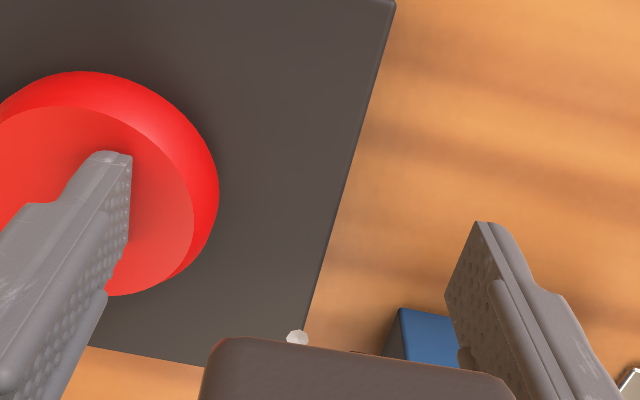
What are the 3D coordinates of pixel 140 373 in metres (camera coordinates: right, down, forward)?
(-0.089, 0.086, 0.277)

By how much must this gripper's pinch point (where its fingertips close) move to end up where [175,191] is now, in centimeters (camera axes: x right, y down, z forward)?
(-3.3, -1.1, -0.8)

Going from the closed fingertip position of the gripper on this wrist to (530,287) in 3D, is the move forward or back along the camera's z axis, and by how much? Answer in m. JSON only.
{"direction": "back", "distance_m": 0.027}

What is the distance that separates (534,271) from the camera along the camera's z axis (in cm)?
24.1

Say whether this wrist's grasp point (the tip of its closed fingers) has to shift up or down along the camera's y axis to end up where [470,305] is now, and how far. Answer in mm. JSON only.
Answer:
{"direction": "down", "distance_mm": 19}

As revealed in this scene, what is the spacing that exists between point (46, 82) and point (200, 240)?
0.191 feet

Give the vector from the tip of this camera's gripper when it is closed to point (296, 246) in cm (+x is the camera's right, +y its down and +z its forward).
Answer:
(-0.2, 0.6, 1.9)

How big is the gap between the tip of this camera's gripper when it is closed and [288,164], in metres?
0.02

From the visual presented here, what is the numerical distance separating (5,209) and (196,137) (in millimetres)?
56

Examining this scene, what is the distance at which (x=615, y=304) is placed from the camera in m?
0.25

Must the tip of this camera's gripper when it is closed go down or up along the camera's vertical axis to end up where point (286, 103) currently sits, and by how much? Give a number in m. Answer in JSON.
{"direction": "up", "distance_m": 0.035}

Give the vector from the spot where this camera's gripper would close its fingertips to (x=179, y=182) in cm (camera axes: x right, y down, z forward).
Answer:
(-3.2, -1.3, -0.9)

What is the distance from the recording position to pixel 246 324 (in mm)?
194

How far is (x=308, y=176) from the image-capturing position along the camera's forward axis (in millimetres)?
165

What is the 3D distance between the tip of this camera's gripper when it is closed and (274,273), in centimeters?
3.1

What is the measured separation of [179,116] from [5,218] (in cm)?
5.6

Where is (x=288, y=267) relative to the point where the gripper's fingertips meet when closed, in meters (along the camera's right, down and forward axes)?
(-0.005, 0.013, 0.024)

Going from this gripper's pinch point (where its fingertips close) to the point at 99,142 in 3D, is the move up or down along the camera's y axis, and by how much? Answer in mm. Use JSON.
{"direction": "up", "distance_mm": 23}

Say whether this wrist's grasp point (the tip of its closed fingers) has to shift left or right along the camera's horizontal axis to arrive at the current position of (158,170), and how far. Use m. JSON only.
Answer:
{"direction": "left", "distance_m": 0.037}

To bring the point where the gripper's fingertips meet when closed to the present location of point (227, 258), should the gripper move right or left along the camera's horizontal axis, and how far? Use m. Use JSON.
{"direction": "left", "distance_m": 0.024}
